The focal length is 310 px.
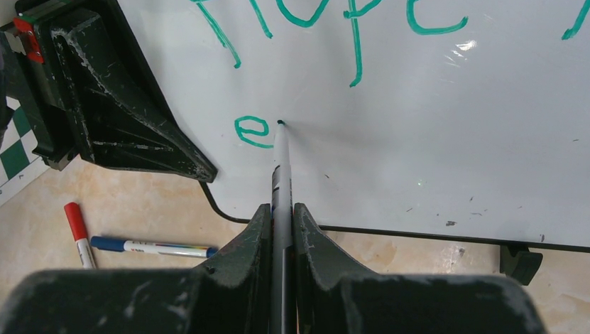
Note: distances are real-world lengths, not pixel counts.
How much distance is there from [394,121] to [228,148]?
0.350 feet

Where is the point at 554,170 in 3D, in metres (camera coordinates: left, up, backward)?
(-0.144, -0.002, -0.168)

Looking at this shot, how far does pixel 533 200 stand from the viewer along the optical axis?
0.611 feet

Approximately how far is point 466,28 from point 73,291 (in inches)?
6.03

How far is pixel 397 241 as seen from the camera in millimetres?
250

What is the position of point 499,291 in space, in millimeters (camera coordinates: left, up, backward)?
(-23, -14, -34)

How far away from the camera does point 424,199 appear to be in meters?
0.204

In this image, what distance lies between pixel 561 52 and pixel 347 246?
0.617 ft

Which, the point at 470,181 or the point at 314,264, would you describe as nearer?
the point at 314,264

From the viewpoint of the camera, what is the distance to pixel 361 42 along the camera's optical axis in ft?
0.462

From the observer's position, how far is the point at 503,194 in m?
0.187

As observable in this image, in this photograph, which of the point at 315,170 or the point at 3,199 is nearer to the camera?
the point at 315,170

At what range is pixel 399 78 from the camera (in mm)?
149

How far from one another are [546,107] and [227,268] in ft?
0.536

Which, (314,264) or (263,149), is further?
(263,149)

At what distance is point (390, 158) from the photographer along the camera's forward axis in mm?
186

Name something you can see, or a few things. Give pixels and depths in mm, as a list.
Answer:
- green marker (281, 169): 153 mm
- board (432, 144): 173 mm

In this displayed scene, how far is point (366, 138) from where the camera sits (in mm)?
179
